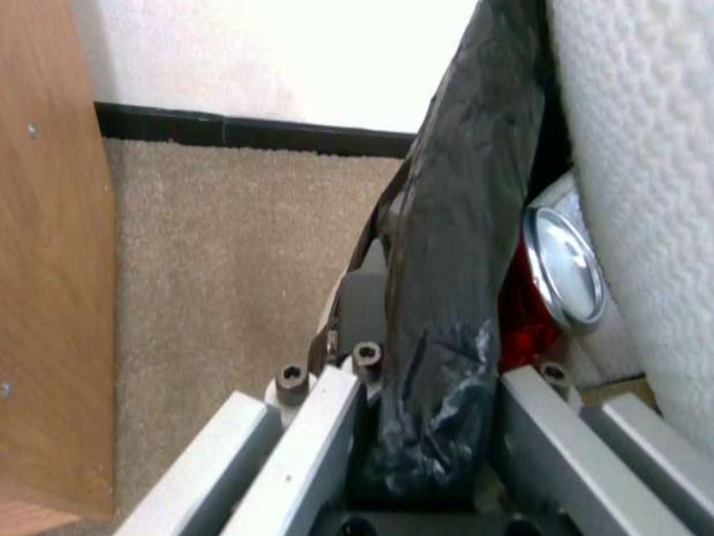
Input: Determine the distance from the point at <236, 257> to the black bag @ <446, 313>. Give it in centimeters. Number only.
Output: 55.0
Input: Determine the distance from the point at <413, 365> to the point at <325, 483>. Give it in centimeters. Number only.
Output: 2.5
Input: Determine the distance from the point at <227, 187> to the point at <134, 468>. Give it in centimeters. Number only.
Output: 32.8
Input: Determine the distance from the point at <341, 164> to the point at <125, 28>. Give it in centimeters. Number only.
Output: 34.8
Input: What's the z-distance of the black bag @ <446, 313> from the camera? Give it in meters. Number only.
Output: 0.080
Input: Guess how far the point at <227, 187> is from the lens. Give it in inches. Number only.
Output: 24.0
